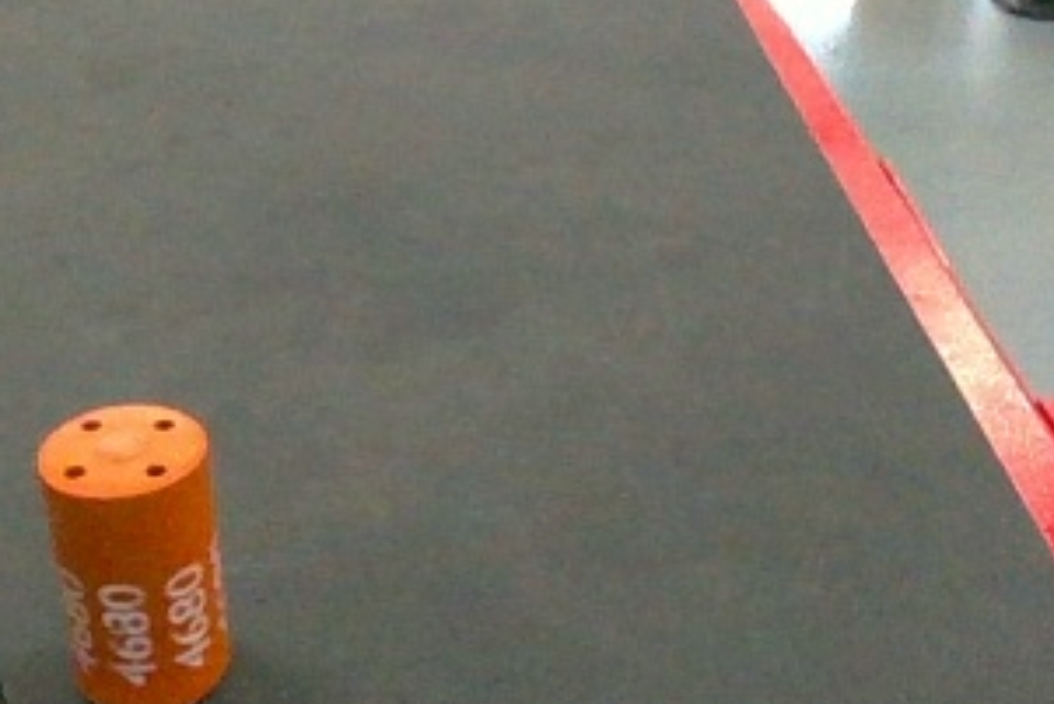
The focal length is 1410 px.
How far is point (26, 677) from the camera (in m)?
0.404
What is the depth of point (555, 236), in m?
0.697
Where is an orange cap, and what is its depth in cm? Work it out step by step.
Position in the image: (134, 562)
Edge pixels: (59, 572), (218, 552)
Span in pixels = √((218 - 59)² + (572 - 552)²) = 160 px
Physical span ≈ 4.1 cm
Depth = focal length × physical span / span in pixels = 1410 × 4.1 / 160 = 36.1 cm
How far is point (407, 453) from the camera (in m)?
0.516
